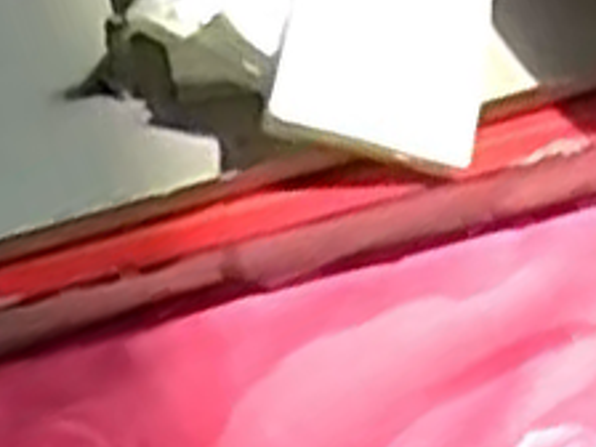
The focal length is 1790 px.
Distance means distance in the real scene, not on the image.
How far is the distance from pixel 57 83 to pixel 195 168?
59 millimetres

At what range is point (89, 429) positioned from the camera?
0.512 m

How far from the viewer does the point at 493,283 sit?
1.808 ft

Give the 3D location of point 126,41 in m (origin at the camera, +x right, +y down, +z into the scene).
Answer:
(-0.056, -0.060, 0.584)

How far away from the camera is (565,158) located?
0.564 m

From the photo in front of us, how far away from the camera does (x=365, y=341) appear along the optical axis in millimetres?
531

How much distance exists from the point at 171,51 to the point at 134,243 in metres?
0.077

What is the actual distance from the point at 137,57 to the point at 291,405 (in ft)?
0.447

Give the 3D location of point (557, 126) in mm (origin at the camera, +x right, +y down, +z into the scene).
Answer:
(80, -30, 563)

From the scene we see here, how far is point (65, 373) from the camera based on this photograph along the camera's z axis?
1.749 ft

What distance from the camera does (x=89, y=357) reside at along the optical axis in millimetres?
540

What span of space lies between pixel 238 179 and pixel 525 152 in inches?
3.58

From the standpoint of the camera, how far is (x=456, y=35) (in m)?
0.568

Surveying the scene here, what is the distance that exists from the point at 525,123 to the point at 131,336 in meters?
0.138

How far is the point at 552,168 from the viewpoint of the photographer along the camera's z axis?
1.848 ft

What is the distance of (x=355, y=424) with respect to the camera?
0.509 m

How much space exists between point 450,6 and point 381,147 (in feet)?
0.178

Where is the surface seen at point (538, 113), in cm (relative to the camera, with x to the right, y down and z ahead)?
(7.4, -3.4, 56.1)
